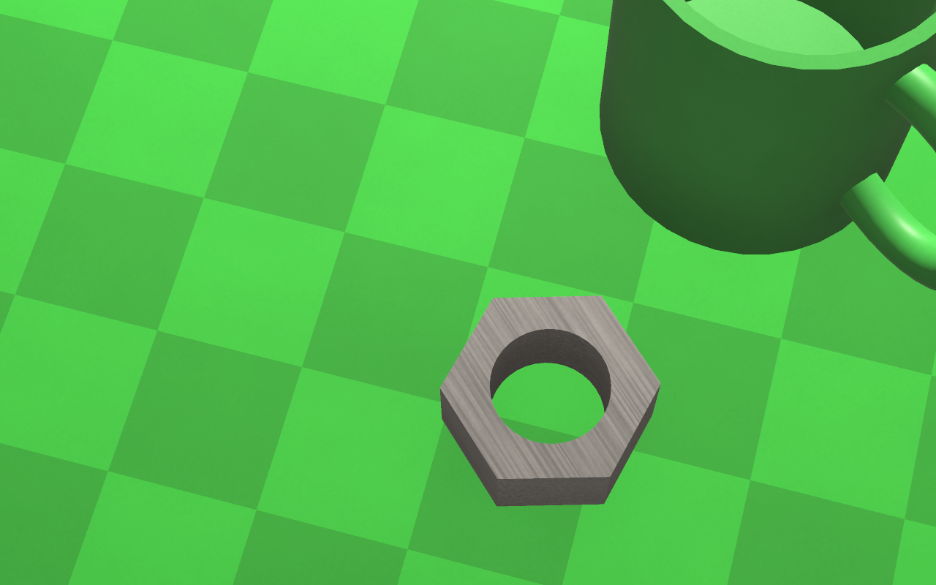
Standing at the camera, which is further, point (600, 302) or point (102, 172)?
point (102, 172)

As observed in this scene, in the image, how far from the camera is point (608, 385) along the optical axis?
1.259ft

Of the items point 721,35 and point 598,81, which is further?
point 598,81

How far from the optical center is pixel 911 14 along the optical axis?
0.393 meters

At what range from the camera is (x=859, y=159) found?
1.233 ft

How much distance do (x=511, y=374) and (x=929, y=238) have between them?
0.299 feet

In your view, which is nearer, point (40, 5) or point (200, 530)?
point (200, 530)

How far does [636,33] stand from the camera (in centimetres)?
36.0

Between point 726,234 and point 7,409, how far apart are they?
15.7cm

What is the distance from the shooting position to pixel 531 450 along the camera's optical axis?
0.374 meters

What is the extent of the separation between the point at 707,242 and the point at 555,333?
0.046 meters

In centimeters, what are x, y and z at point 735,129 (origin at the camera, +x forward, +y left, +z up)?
(36.0, -5.1, 3.1)

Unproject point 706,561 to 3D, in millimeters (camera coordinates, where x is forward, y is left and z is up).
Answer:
(386, -49, -55)

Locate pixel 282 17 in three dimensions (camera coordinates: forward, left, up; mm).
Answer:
(434, 43, 63)

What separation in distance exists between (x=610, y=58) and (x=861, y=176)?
0.057 meters

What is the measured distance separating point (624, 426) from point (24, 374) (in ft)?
0.423

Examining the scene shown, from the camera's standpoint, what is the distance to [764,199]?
1.263 feet

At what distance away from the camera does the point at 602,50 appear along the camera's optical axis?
0.430m

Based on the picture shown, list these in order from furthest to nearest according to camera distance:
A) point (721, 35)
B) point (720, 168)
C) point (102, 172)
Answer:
point (102, 172)
point (720, 168)
point (721, 35)

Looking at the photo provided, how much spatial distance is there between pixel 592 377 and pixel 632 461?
19mm

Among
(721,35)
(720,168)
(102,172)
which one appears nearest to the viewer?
(721,35)

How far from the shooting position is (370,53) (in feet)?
1.412

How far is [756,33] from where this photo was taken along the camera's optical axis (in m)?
0.427
